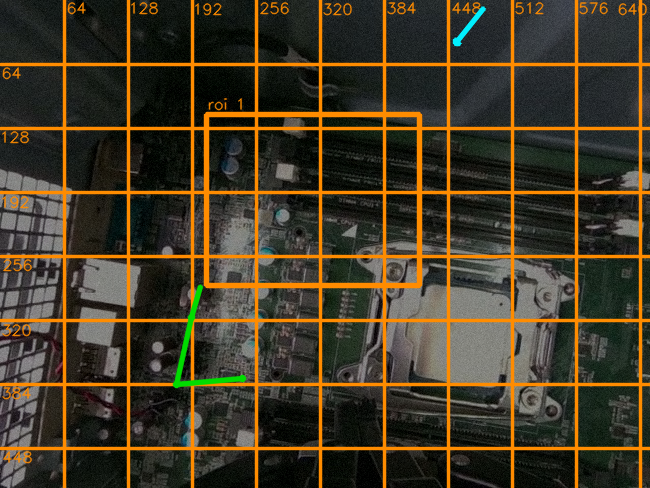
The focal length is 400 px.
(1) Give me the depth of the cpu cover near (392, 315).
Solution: 179 millimeters
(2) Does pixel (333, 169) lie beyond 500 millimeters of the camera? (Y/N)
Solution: N
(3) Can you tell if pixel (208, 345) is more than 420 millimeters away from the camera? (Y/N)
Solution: N
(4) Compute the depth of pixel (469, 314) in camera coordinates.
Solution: 176 millimeters
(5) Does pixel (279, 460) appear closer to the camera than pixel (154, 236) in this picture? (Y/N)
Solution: Y
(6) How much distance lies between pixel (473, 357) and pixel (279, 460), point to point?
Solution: 109 millimeters
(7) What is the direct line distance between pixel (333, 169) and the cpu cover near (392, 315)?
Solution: 71 millimeters
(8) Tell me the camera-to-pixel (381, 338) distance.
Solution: 180 millimeters
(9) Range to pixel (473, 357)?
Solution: 176 millimeters
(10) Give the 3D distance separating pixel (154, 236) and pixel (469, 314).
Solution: 147 millimeters
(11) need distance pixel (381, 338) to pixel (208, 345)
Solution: 79 millimeters
